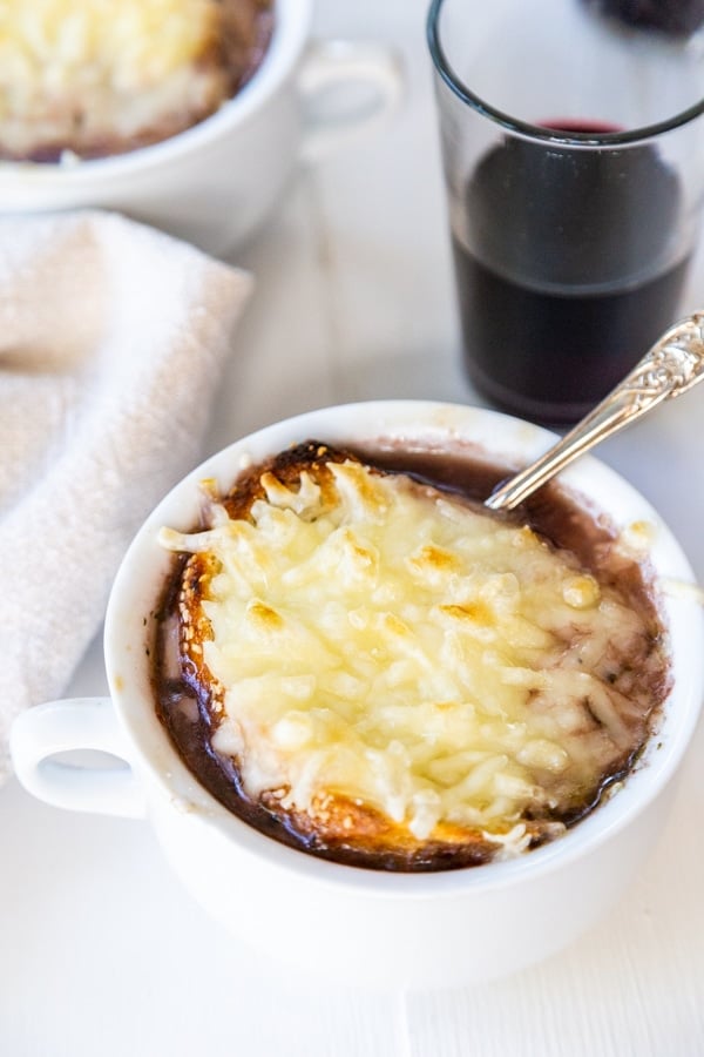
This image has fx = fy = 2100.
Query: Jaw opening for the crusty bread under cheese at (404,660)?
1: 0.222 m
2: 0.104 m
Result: 2
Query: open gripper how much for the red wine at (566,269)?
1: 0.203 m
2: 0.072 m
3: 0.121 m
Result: 2
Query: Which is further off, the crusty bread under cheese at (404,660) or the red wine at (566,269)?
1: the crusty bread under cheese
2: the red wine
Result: 2
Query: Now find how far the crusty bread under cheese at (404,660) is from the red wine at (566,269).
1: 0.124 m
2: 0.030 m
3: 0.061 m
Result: 1
